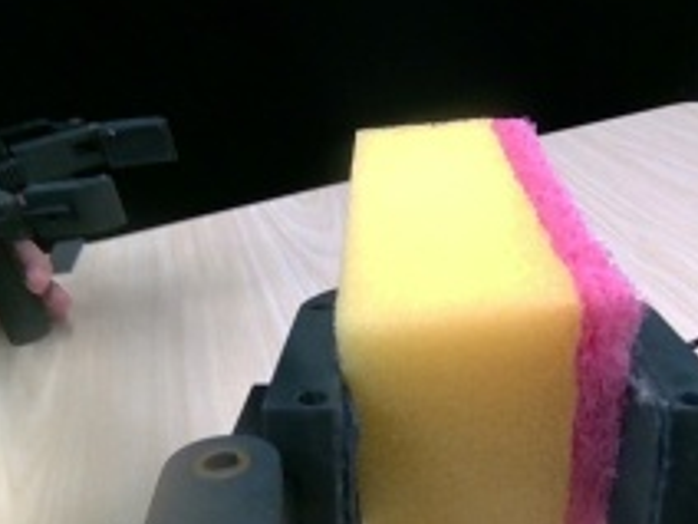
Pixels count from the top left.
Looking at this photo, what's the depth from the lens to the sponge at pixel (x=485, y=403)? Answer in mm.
66 millimeters.
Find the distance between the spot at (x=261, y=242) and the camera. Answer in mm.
484 millimeters.
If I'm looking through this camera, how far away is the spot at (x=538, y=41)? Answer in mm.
986 millimeters.
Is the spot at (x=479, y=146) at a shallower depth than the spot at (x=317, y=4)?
Yes.
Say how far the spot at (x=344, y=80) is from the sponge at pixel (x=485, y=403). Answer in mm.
908 millimeters.
